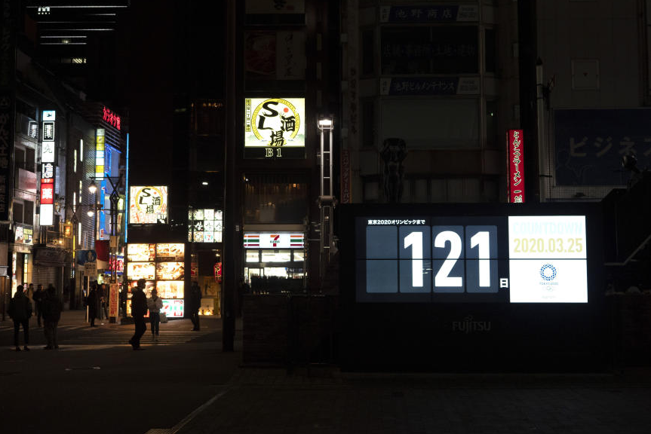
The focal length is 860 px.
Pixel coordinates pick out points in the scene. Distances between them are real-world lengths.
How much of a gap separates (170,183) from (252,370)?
36.3 metres

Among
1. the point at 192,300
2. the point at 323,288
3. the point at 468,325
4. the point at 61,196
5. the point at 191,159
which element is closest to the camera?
the point at 468,325

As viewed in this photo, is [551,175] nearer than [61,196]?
Yes

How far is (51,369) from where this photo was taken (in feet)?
62.3

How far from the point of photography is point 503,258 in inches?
642

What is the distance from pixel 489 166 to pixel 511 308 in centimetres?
1969

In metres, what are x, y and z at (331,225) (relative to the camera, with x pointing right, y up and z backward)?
(0.23, -0.33, -33.19)

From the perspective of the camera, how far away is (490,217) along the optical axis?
16.4m

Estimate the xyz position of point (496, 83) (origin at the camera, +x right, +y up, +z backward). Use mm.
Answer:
(7084, 5539, -35705)

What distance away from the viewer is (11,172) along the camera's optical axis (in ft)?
151

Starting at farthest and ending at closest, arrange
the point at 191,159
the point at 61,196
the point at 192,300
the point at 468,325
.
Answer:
the point at 61,196 → the point at 191,159 → the point at 192,300 → the point at 468,325

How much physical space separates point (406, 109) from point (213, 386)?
2192 centimetres

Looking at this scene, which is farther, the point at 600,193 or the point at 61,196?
the point at 61,196

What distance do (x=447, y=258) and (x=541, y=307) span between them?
1.97 metres

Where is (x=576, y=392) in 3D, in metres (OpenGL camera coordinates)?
(4.14, -2.89, -14.27)

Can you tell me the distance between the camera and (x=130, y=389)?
1515cm

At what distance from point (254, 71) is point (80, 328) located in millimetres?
17426

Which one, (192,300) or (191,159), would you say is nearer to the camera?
(192,300)

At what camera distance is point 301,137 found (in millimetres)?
47076

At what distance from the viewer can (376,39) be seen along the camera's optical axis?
3533 cm

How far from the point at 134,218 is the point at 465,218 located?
32673 mm

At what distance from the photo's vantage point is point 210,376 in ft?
56.4

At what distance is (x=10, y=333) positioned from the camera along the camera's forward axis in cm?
3512
